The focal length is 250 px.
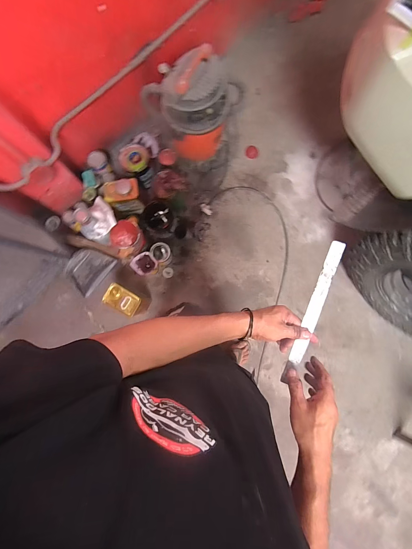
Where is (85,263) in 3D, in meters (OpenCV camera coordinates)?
(-0.688, -0.064, 1.423)

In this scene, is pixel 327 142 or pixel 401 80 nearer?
pixel 401 80

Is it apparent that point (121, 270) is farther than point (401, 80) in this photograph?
Yes

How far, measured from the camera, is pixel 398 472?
4.029ft

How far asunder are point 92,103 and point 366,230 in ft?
4.340

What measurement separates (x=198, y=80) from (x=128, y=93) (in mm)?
432

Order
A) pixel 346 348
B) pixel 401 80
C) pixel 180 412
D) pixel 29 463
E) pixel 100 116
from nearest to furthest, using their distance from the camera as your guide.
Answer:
pixel 29 463, pixel 180 412, pixel 401 80, pixel 100 116, pixel 346 348

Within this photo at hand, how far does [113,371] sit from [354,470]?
1.492 metres

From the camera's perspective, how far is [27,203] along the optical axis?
4.058ft

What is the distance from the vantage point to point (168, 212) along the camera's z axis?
141.2cm

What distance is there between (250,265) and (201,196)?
0.506 meters

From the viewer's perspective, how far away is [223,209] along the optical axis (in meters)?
1.430

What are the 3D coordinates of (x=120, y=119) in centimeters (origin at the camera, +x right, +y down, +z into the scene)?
(-44.0, -79.3, 127.3)

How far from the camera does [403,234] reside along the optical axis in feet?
2.888

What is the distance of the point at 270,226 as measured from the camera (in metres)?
1.442

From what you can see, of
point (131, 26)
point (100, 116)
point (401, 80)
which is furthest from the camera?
point (100, 116)

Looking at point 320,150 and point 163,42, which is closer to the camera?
point 163,42

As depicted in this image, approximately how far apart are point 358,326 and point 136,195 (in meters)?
1.344

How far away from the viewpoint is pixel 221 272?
1.437m

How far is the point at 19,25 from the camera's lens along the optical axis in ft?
2.461

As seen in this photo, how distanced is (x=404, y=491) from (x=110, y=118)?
7.641ft

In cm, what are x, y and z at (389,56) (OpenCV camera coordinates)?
(44.9, -53.3, 60.9)

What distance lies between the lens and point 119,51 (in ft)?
3.351
